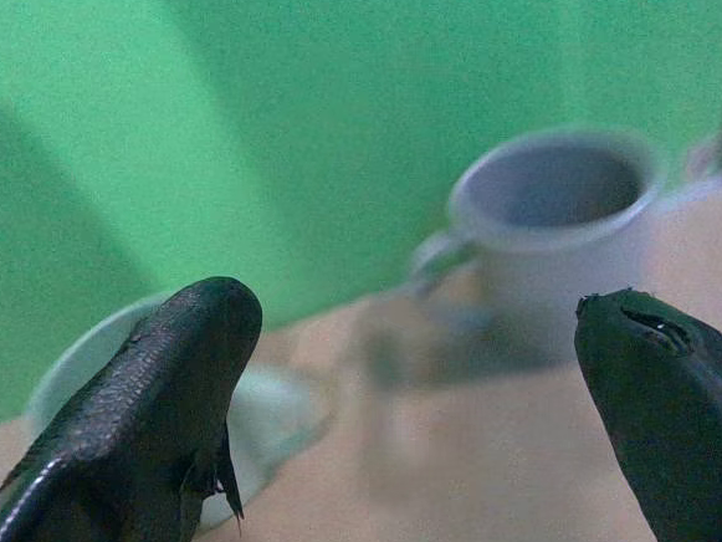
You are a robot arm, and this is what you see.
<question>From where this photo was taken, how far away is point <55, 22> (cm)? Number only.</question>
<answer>20.2</answer>
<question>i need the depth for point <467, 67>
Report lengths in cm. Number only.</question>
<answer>23.4</answer>
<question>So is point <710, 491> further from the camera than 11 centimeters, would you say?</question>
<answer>no</answer>
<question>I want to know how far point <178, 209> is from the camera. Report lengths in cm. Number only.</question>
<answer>25.8</answer>
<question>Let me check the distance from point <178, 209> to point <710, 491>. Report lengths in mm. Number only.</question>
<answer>245</answer>
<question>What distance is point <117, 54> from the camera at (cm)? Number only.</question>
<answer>21.2</answer>
